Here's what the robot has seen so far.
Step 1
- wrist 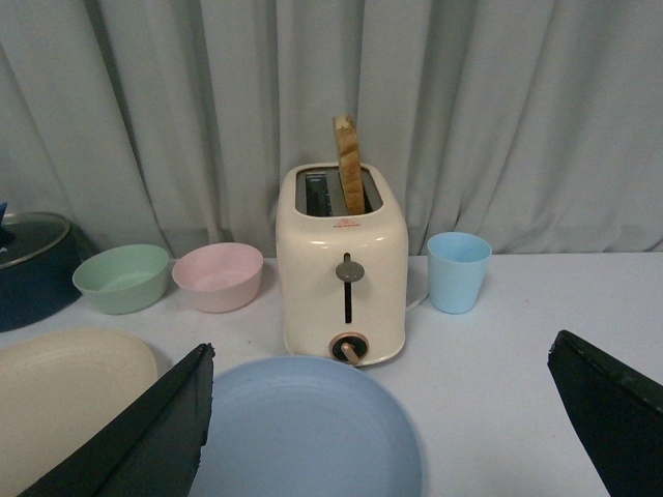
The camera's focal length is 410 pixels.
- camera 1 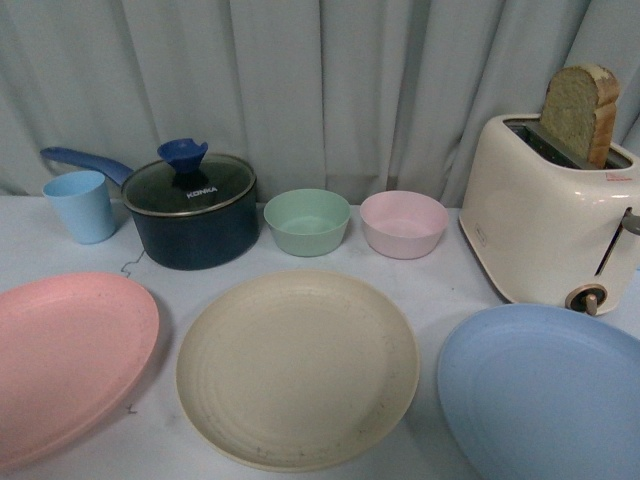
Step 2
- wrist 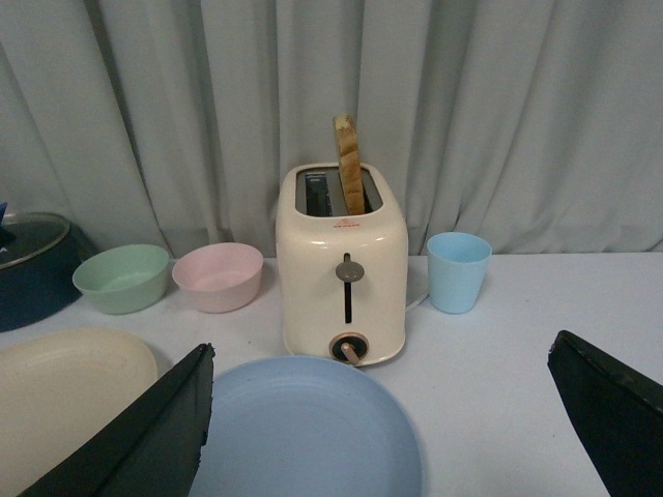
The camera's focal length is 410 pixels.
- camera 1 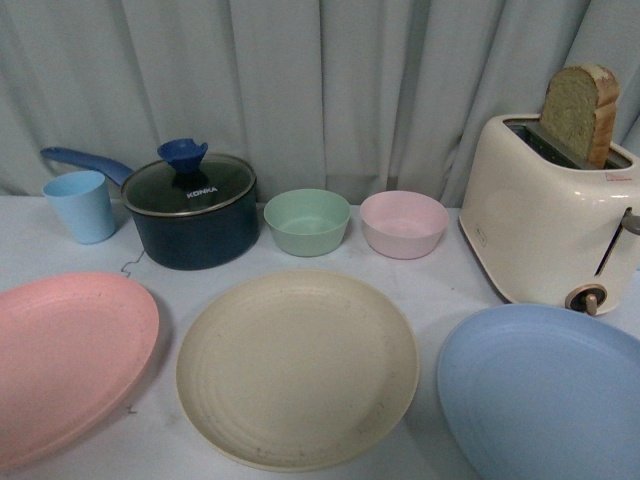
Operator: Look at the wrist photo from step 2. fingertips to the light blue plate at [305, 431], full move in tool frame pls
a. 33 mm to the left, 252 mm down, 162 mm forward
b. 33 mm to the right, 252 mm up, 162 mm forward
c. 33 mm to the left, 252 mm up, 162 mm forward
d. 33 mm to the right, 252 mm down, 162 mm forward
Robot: a
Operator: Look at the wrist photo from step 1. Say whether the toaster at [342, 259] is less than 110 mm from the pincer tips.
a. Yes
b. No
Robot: b
